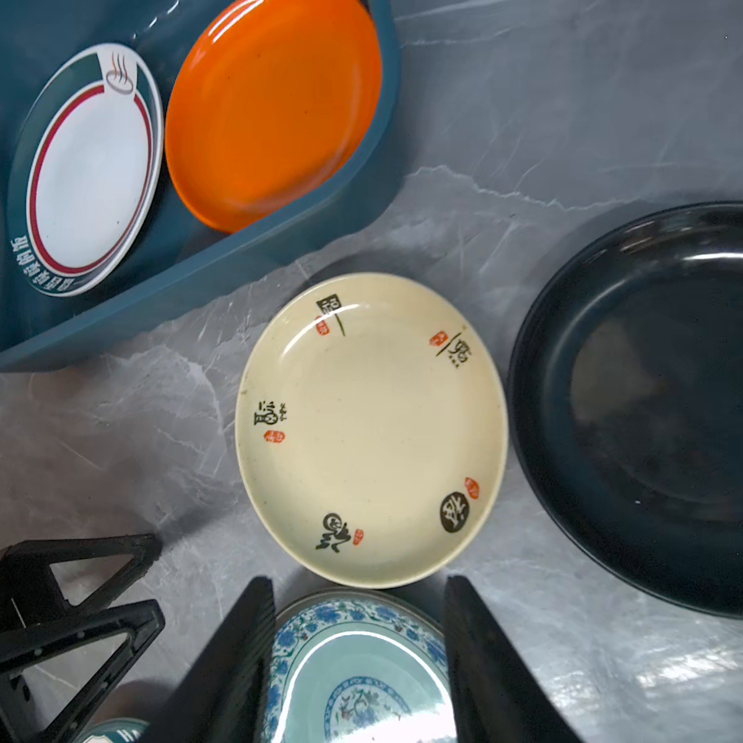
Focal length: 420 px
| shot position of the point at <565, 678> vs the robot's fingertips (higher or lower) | lower |
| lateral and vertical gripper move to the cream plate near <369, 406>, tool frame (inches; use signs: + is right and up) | (+0.4, -1.6) |
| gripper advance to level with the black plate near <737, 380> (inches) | 3.3 |
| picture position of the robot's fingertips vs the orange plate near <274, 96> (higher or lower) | lower |
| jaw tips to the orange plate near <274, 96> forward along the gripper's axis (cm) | 25.0 |
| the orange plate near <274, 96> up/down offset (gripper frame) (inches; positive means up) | +4.3 |
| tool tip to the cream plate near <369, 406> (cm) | 14.6 |
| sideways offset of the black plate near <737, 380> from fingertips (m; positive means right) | +0.155 |
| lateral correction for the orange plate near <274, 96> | left |
